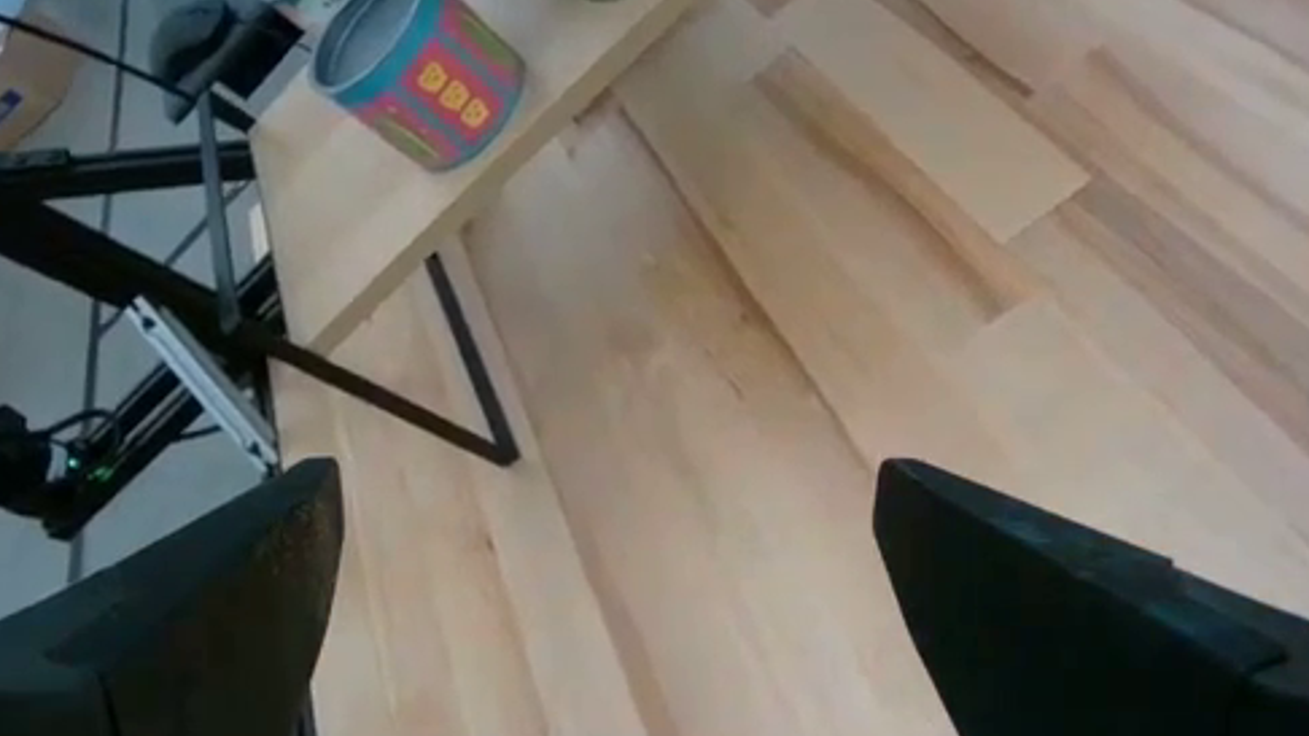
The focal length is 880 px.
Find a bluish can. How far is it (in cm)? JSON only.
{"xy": [418, 66], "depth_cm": 32.2}
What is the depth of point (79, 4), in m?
4.663
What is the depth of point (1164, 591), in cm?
7.1
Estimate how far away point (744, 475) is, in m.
0.387
